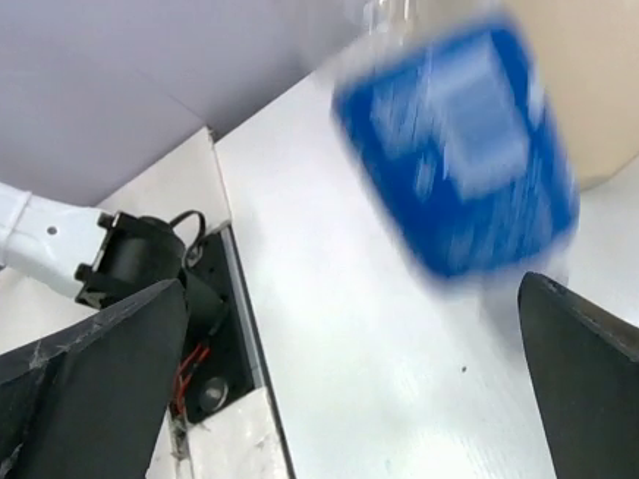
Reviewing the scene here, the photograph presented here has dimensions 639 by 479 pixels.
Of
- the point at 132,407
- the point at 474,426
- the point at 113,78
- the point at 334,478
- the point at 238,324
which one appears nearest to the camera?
the point at 132,407

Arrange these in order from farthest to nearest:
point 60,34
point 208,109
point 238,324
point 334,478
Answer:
1. point 208,109
2. point 60,34
3. point 238,324
4. point 334,478

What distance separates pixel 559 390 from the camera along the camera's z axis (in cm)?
11.2

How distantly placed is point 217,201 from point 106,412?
571mm

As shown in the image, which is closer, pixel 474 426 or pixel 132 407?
pixel 132 407

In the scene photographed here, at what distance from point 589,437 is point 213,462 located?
0.450 meters

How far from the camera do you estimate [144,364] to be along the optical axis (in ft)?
0.405

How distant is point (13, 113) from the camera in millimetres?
699

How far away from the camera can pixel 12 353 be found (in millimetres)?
102

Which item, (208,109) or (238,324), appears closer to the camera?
(238,324)

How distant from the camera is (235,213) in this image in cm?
64.9

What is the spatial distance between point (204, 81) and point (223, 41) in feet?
0.191

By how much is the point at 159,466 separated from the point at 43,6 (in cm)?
47.6

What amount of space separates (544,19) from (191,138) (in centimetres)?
55.8

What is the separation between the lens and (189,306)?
0.525 meters

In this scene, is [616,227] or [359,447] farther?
[359,447]

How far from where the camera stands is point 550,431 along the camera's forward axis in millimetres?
118

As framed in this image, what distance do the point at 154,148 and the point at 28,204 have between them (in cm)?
32.8

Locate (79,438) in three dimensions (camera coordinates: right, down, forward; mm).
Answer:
(-39, 32, 98)

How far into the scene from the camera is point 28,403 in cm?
8.5

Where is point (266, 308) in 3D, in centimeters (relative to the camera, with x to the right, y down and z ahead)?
(-4.9, 6.4, 55.4)

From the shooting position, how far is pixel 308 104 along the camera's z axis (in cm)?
67.3

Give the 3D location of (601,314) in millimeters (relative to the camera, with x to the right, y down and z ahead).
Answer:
(55, 15, 108)
